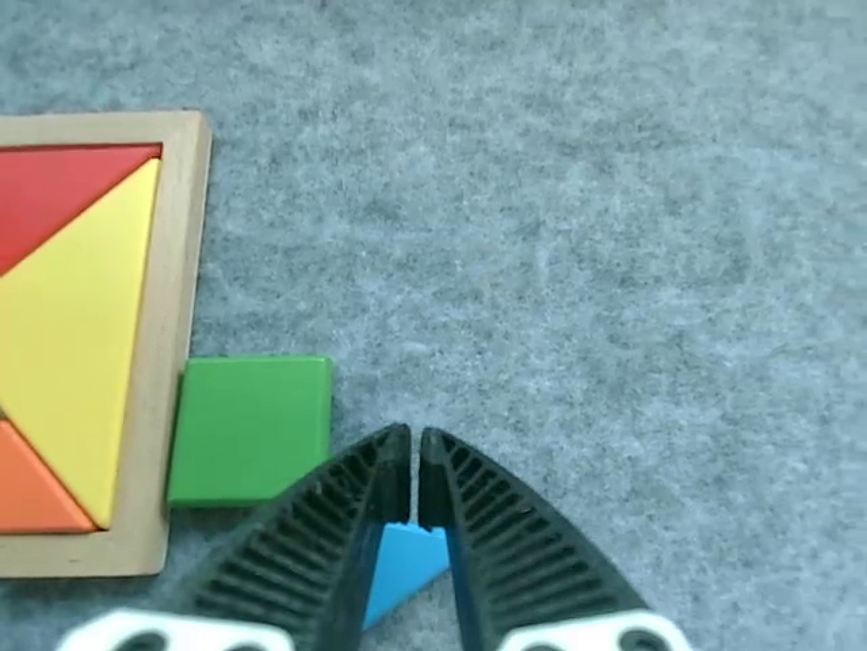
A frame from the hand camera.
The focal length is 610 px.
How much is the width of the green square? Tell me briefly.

The green square is approximately 0.036 m in width.

